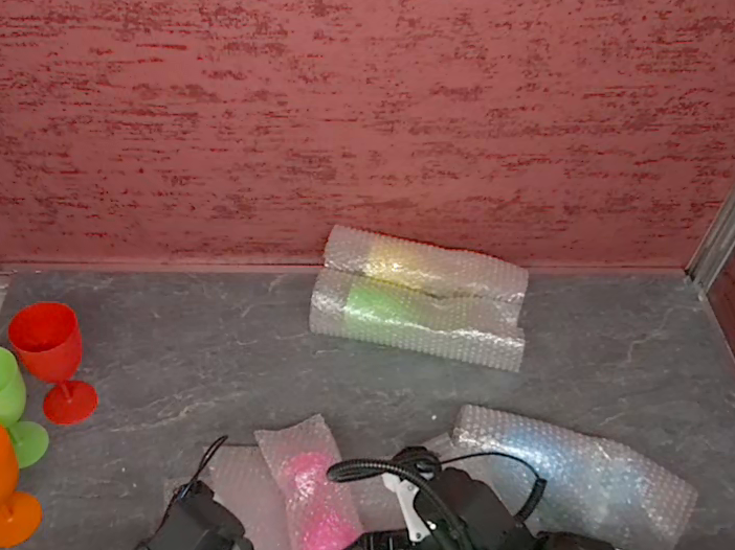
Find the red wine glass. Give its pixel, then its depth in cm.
(47, 341), 92.0 cm
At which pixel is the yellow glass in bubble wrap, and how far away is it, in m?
(435, 270), 1.127 m
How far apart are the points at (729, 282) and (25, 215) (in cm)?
112.0
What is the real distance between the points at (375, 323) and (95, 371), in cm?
41.3
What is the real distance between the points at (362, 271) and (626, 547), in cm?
51.9
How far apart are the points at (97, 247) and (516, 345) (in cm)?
67.9
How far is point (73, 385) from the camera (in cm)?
108.0
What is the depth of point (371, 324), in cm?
107.5
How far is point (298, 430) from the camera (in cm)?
95.0
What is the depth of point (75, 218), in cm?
118.9
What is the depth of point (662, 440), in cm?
104.0
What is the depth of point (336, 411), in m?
1.06
